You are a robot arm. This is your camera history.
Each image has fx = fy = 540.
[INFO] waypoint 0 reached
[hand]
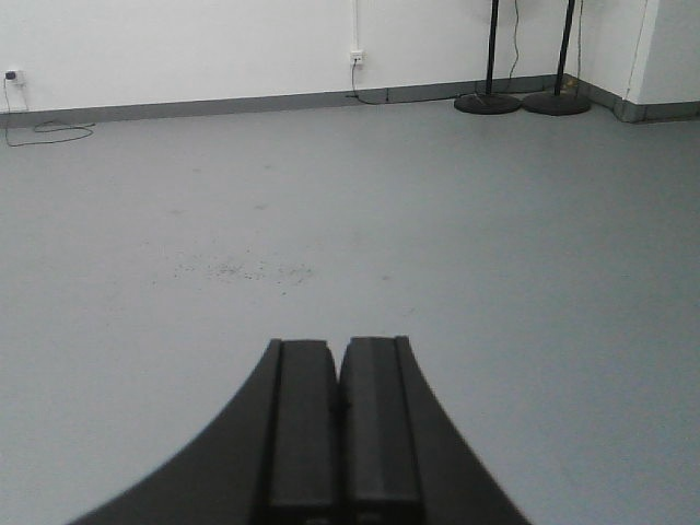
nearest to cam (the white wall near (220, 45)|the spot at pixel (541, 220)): the spot at pixel (541, 220)
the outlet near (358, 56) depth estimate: 3.36 m
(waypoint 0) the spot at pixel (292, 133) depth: 3.09 m
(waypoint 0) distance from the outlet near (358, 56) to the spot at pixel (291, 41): 0.42 m
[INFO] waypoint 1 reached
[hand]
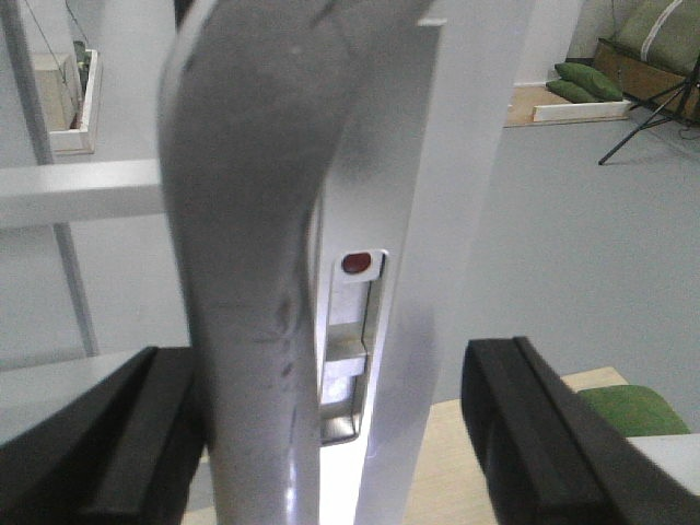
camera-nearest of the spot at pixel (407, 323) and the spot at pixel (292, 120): the spot at pixel (292, 120)
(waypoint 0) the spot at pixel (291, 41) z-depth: 3.32 m
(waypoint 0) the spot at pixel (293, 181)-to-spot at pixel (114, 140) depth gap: 0.61 m
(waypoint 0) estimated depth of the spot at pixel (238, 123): 3.30 m
